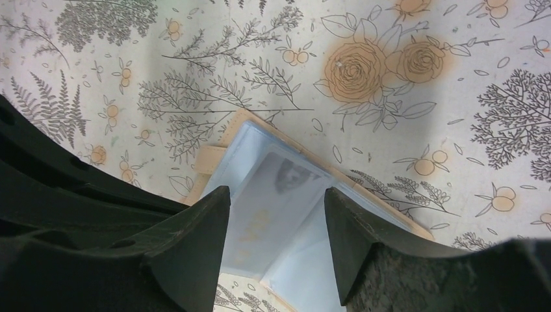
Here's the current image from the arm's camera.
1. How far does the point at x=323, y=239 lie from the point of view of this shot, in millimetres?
Roughly 200 millimetres from the viewpoint.
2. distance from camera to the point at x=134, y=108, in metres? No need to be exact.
Roughly 0.25 metres.
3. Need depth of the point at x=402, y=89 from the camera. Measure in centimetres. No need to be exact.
Approximately 18 centimetres.
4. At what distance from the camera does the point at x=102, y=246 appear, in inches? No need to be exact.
It's roughly 5 inches from the lens.
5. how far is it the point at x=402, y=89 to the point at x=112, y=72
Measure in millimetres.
It comes to 247 millimetres.
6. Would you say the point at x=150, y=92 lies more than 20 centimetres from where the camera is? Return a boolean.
True
